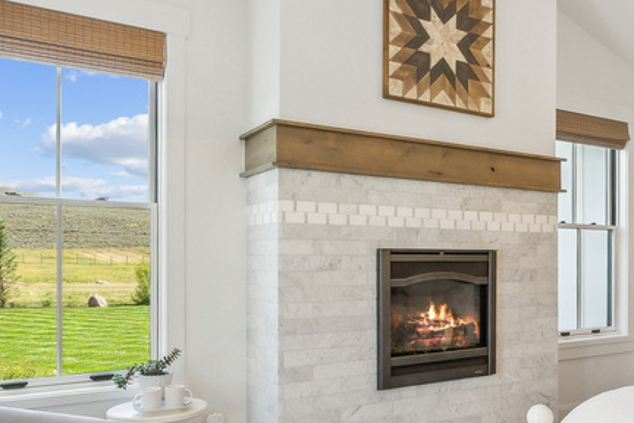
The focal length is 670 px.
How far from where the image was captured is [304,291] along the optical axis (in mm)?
3056

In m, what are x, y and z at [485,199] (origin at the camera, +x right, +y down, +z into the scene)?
(0.93, -0.06, 3.52)

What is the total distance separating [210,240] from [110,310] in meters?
0.55

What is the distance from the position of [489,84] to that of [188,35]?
1.55 metres

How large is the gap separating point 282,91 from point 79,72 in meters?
0.92

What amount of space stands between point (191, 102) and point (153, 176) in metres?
0.40

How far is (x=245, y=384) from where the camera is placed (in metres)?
3.37

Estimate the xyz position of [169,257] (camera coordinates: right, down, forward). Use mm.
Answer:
(-662, 230, 3299)

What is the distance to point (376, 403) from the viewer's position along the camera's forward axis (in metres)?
3.17

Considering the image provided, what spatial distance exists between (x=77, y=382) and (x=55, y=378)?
0.30 ft

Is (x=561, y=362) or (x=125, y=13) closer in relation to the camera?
(x=125, y=13)

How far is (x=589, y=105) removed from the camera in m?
4.59

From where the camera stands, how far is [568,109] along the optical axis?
4497mm

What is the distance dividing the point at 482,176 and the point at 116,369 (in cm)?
203

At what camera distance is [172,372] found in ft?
10.5

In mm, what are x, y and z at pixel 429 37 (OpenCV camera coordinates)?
(598, -883, 3437)

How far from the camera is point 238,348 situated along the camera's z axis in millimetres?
3377

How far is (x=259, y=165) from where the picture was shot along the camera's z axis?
10.6 feet

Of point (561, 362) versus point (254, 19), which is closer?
point (254, 19)

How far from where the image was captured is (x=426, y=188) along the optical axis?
3.36 metres
